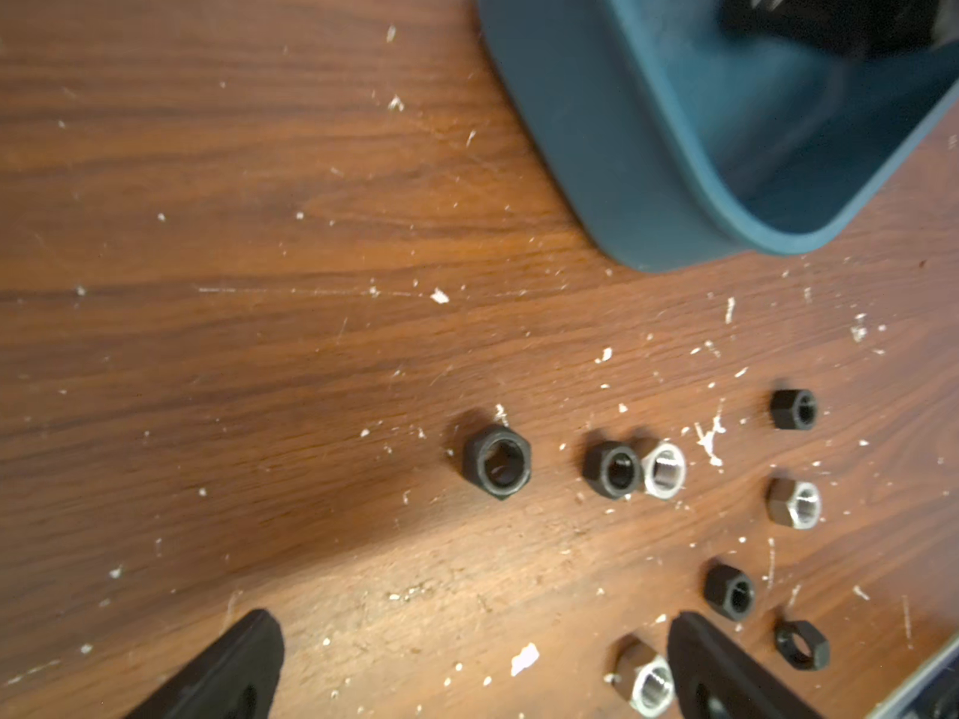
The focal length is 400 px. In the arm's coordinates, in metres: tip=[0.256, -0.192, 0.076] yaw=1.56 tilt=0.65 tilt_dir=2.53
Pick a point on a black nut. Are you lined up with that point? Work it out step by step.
Black nut: pixel (810, 660)
Spot straight below the gripper: (407, 547)
Gap right in the image ≈ 0.206 m
Gap up in the image ≈ -0.073 m
Image right, in the arm's axes = (cos(yaw), sin(yaw)) = (cos(1.56), sin(1.56)) = (0.011, 1.000)
Image up, in the arm's axes = (-sin(yaw), cos(yaw)) = (-1.000, 0.011)
Move = gap right · image right + gap up · image up = 0.206 · (0.011, 1.000) + (-0.073) · (-1.000, 0.011) = (0.075, 0.205) m
New position = tip + move = (0.256, -0.192) + (0.075, 0.205) = (0.331, 0.013) m
Distance to move = √(0.075² + 0.205²) = 0.218 m
Lined up (within 0.02 m)? 0.218 ≥ 0.02, so no
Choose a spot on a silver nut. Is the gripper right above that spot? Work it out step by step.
Silver nut: pixel (793, 498)
Spot straight below the gripper: (407, 547)
Gap right in the image ≈ 0.200 m
Gap up in the image ≈ 0.004 m
Image right, in the arm's axes = (cos(yaw), sin(yaw)) = (cos(1.56), sin(1.56)) = (0.011, 1.000)
Image up, in the arm's axes = (-sin(yaw), cos(yaw)) = (-1.000, 0.011)
Move = gap right · image right + gap up · image up = 0.200 · (0.011, 1.000) + 0.004 · (-1.000, 0.011) = (-0.002, 0.200) m
New position = tip + move = (0.256, -0.192) + (-0.002, 0.200) = (0.254, 0.008) m
Distance to move = √((-0.002)² + 0.200²) = 0.200 m
Lined up (within 0.02 m)? 0.200 ≥ 0.02, so no
